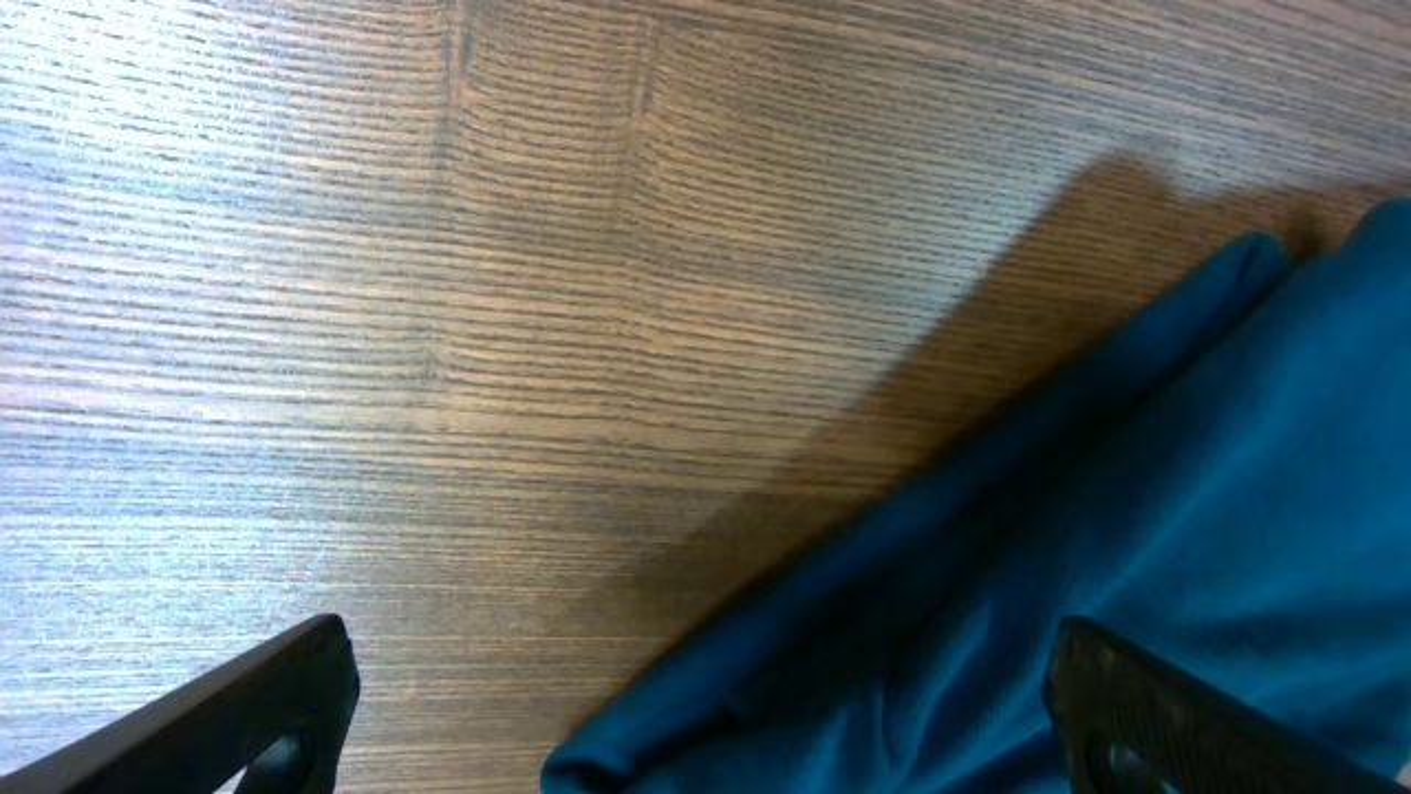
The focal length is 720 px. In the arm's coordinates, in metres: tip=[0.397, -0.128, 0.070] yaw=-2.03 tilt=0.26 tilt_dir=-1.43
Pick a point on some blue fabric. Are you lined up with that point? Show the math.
Blue fabric: at (1143, 526)
Going straight down, the gripper lands at: (631, 435)
Gap right in the image ≈ 0.122 m
Gap up in the image ≈ -0.022 m
Image right, in the arm's axes = (cos(yaw), sin(yaw)) = (cos(-2.03), sin(-2.03)) = (-0.443, -0.896)
Image up, in the arm's axes = (-sin(yaw), cos(yaw)) = (0.896, -0.443)
Move = gap right * image right + gap up * image up = 0.122 * (-0.443, -0.896) + (-0.022) * (0.896, -0.443) = (-0.074, -0.100) m
Goal = tip + move = (0.397, -0.128) + (-0.074, -0.100) = (0.323, -0.228) m
Distance to move = sqrt((-0.074)^2 + (-0.100)^2) = 0.124 m
Lined up (within 0.02 m)? 0.124 >= 0.02, so no
